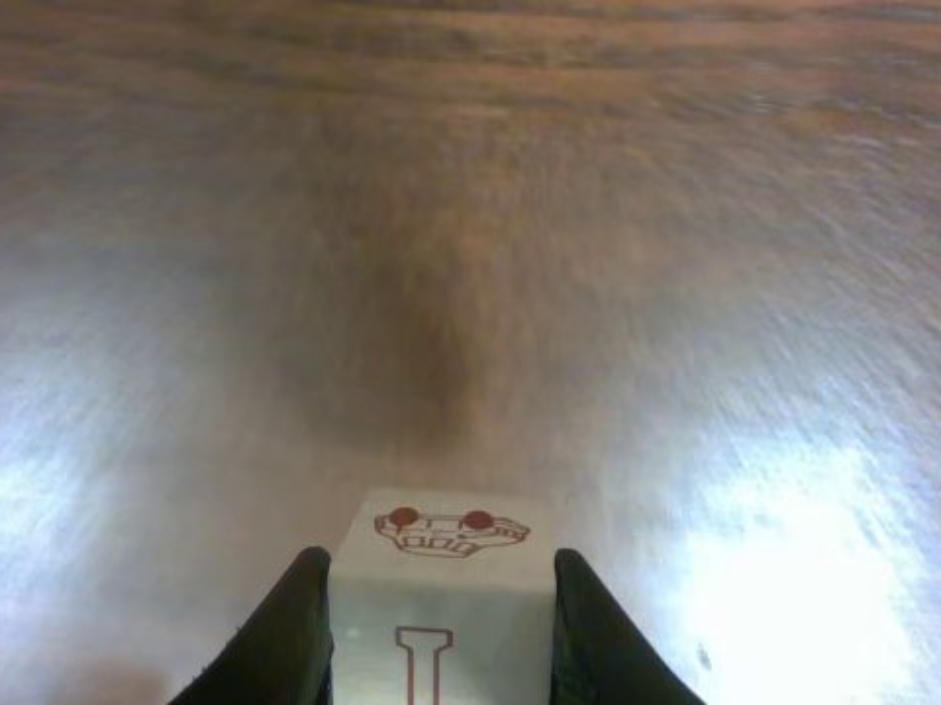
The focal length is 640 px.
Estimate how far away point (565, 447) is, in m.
0.131
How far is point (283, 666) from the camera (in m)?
0.066
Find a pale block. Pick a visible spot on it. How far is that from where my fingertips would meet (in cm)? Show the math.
Where the fingertips would meet: pixel (436, 583), depth ≈ 9.5 cm
Pale block: pixel (440, 570), depth ≈ 8.4 cm
Forward = object depth − fingertip depth = 8.4 − 9.5 = -1.1 cm
Right of the fingertips ≈ 0.1 cm
Down from the fingertips ≈ -0.6 cm
Straight-line distance = √(forward² + right² + down²) = √((-1.1)² + 0.1² + (-0.6)²) = 1.3 cm
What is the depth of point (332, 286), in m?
0.124
